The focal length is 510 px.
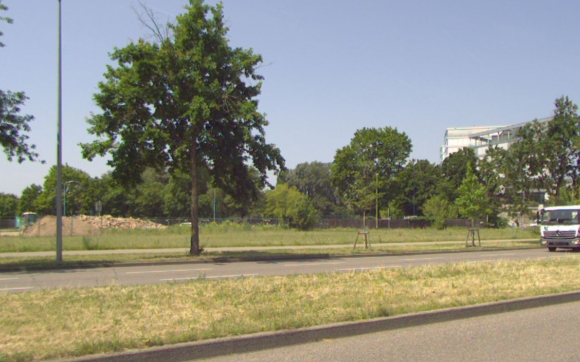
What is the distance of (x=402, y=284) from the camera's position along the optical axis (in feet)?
29.9

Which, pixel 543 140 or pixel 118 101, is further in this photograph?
pixel 543 140

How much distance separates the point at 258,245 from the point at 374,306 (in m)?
20.7

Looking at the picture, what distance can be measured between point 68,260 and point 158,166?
610 centimetres

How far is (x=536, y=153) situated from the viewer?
121ft

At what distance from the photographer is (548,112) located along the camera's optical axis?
3877 centimetres

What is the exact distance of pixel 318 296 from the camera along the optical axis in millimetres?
7698

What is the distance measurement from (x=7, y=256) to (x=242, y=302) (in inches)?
631

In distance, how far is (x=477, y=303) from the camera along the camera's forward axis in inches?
308

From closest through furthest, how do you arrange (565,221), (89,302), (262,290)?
(89,302) < (262,290) < (565,221)

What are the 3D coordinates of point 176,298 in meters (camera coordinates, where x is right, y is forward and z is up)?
(-1.72, 7.54, -1.71)

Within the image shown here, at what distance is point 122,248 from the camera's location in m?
23.3

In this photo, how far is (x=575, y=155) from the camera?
127 ft

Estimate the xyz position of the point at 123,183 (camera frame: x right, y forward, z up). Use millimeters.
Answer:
(-7343, 22186, -121)

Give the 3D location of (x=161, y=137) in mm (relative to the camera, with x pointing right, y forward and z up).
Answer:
(-5324, 21004, 1700)

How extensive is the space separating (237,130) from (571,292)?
14.5 m

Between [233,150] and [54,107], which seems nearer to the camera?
[54,107]

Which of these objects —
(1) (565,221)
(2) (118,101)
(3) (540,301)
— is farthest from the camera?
(1) (565,221)

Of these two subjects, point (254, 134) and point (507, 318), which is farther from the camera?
point (254, 134)

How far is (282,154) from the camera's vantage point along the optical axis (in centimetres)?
2330

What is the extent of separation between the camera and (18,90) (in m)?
17.2

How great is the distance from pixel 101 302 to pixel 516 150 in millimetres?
36341

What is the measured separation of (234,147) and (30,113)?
8.10 meters
